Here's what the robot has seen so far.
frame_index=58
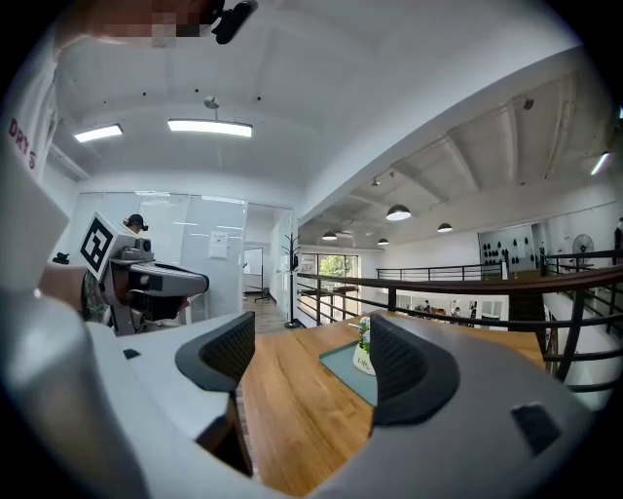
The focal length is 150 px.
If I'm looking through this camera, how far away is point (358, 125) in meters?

1.51

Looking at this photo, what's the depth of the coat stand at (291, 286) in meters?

2.75

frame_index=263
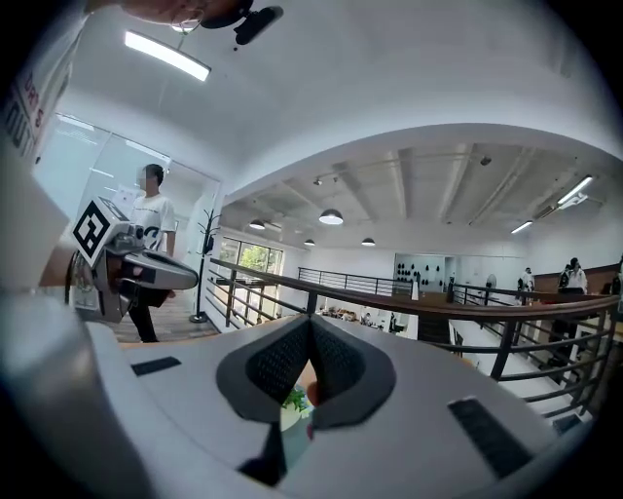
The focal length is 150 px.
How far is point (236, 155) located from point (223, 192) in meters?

0.87

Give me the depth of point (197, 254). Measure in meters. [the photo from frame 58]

2.22

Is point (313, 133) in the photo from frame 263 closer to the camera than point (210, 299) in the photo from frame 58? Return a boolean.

True

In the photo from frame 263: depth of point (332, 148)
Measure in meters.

1.17

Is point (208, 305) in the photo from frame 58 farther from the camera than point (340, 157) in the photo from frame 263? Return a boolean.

True

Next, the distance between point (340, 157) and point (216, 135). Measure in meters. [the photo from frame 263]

2.55

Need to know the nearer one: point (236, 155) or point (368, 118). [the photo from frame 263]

point (368, 118)

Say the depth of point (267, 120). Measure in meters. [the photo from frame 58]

2.17

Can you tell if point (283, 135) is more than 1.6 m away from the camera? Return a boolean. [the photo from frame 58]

True

